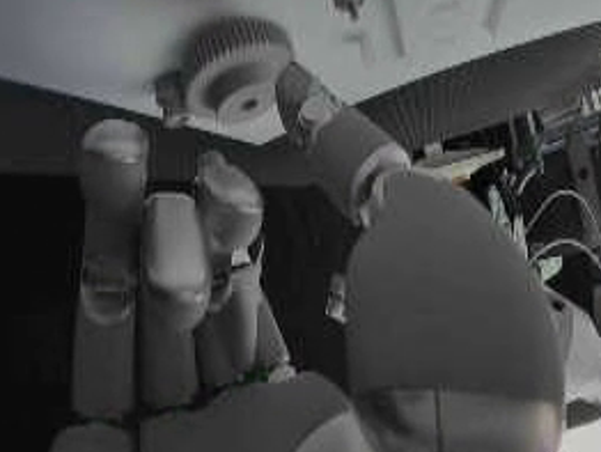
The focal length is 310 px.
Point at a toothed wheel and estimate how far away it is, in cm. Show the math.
Pixel: (230, 72)
Opposite edges: (236, 19), (236, 122)
Size in the image = 122 − 19 = 103 px
True size ≈ 4.6 cm
Depth = focal length × true size ÷ size in the image = 310 × 4.6 ÷ 103 = 13.8 cm
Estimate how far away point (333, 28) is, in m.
0.157
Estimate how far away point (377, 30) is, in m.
0.168
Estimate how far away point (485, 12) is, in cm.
15.5
